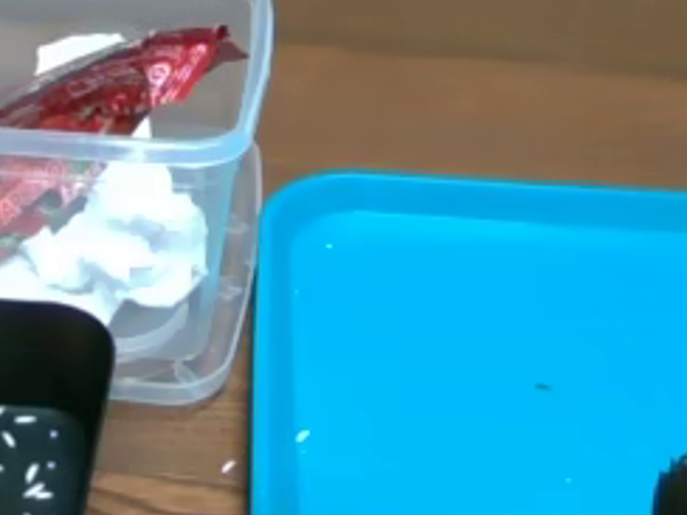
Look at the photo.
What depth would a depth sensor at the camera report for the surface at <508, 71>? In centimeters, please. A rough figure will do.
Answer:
Around 60 cm
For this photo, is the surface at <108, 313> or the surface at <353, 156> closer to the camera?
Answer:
The surface at <108, 313>
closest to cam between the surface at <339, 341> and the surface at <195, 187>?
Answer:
The surface at <195, 187>
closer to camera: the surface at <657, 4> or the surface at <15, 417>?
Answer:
The surface at <15, 417>
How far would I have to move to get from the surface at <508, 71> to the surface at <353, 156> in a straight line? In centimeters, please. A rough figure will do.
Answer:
Around 16 cm
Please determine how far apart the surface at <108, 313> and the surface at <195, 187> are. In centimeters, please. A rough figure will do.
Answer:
Around 6 cm
